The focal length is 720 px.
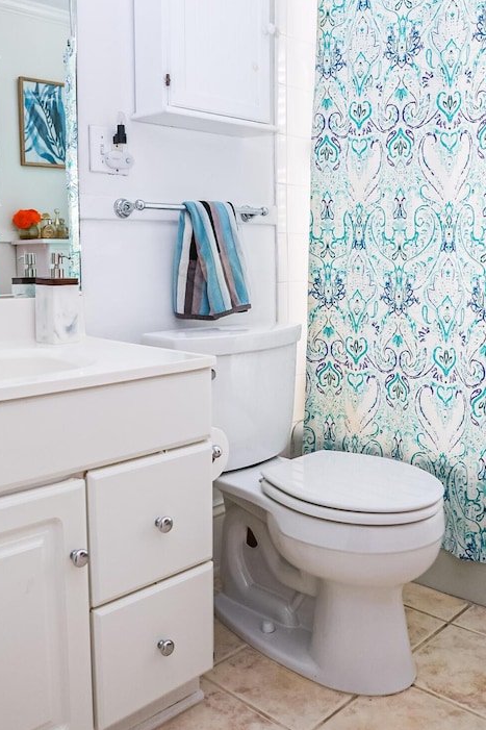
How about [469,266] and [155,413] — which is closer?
[155,413]

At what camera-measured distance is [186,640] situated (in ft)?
4.83

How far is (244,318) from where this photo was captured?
2158 mm

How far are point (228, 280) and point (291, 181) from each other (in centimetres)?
56

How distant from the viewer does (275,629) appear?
1840 mm

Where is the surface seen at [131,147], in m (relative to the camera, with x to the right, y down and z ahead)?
(-0.28, -0.56, 1.83)

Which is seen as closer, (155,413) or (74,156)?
(155,413)

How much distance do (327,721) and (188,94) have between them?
147 cm

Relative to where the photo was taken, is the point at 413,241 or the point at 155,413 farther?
the point at 413,241

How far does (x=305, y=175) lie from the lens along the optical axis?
7.69 feet

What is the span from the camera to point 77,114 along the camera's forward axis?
170 cm

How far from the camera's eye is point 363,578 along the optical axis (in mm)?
1552

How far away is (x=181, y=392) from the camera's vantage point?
138 cm

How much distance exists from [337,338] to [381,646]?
871mm

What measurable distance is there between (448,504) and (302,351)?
27.3 inches

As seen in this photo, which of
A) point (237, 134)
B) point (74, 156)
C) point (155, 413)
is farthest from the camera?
point (237, 134)

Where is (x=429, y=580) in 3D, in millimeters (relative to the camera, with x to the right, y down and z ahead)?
(538, 622, 2108)

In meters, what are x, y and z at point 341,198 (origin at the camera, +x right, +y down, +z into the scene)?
(0.29, -0.48, 2.08)

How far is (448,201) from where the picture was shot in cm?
186

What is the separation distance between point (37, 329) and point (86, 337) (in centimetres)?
13

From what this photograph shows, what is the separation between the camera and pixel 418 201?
1920 millimetres

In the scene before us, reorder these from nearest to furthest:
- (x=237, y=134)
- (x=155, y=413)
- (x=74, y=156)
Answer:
(x=155, y=413) → (x=74, y=156) → (x=237, y=134)

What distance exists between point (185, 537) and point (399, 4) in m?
1.48
